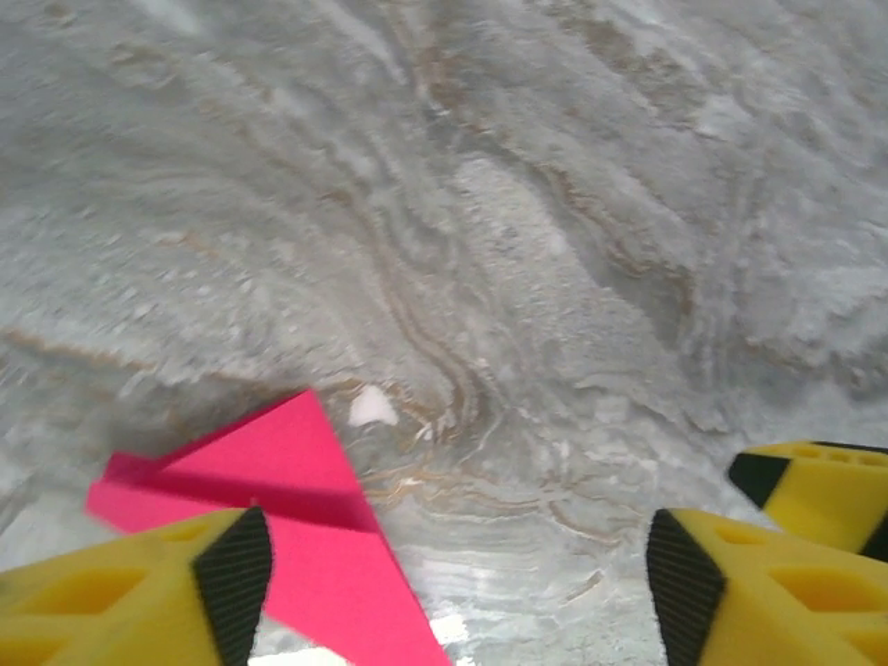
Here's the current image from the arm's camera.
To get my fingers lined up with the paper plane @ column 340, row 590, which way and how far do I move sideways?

Left: 4.6 cm.

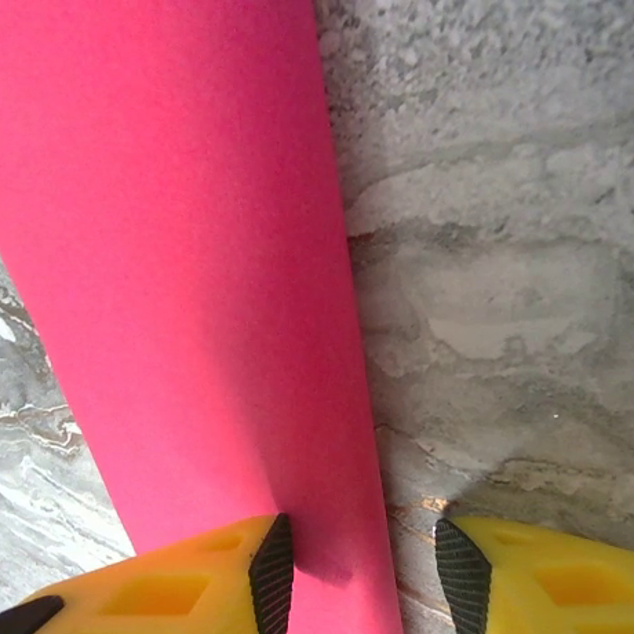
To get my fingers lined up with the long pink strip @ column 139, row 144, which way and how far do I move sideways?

Left: 3.4 cm.

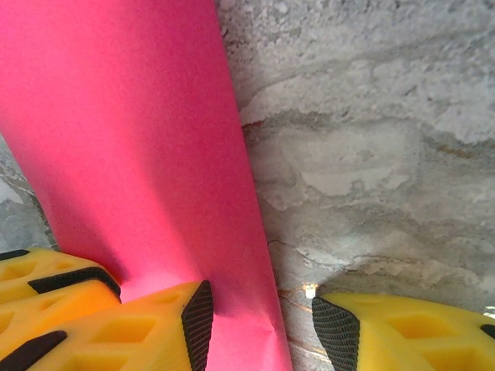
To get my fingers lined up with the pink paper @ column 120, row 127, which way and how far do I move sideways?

Left: 3.9 cm.

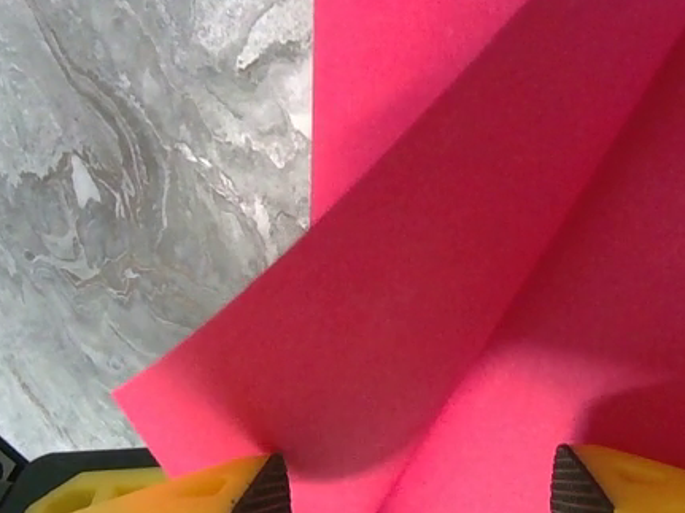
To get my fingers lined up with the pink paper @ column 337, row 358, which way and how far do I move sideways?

Left: 1.1 cm.

